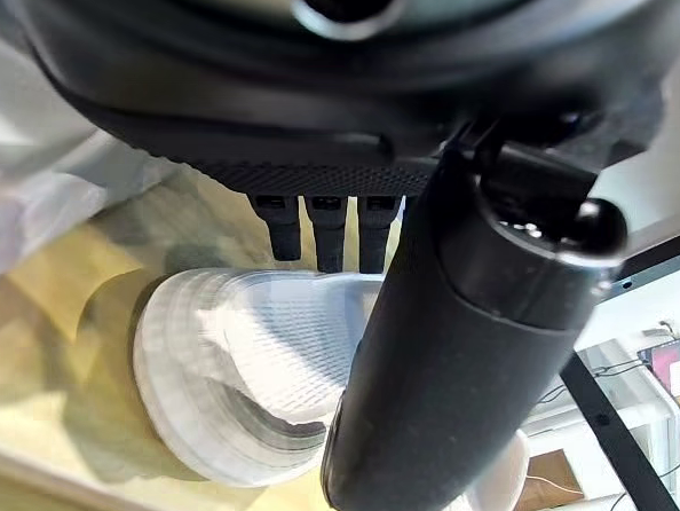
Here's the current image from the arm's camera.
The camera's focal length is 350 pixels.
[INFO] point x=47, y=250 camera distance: 104 mm
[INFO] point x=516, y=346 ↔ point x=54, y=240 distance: 124 mm
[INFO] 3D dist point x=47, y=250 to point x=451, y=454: 118 mm
